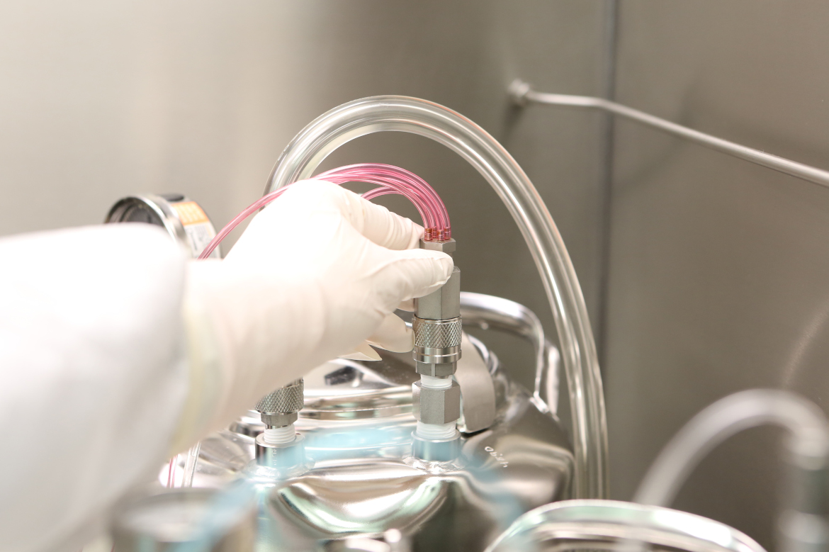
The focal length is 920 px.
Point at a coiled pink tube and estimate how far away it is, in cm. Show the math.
Pixel: (368, 176)
Edges: (209, 243), (435, 193)
Size in the image = √((435 - 209)² + (243 - 193)²) = 231 px
Actual size ≈ 14.5 cm
Depth = focal length · actual size / size in the image = 920 · 14.5 / 231 = 57.7 cm
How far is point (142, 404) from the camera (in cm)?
40.4
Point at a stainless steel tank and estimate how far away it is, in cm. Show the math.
Pixel: (384, 463)
Edges: (165, 475), (556, 419)
Size in the image = √((556 - 165)² + (475 - 419)²) = 395 px
Actual size ≈ 24.5 cm
Depth = focal length · actual size / size in the image = 920 · 24.5 / 395 = 57.1 cm
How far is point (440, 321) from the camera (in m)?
0.56
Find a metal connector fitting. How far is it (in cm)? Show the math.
Pixel: (437, 340)
Edges: (414, 341), (461, 339)
Size in the image = √((461 - 414)² + (341 - 339)²) = 47 px
Actual size ≈ 2.8 cm
Depth = focal length · actual size / size in the image = 920 · 2.8 / 47 = 54.8 cm
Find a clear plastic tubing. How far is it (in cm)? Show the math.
Pixel: (527, 222)
Edges: (368, 99), (607, 494)
Size in the image = √((607 - 368)² + (494 - 99)²) = 462 px
Actual size ≈ 30.4 cm
Depth = focal length · actual size / size in the image = 920 · 30.4 / 462 = 60.5 cm
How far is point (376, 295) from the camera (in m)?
0.52
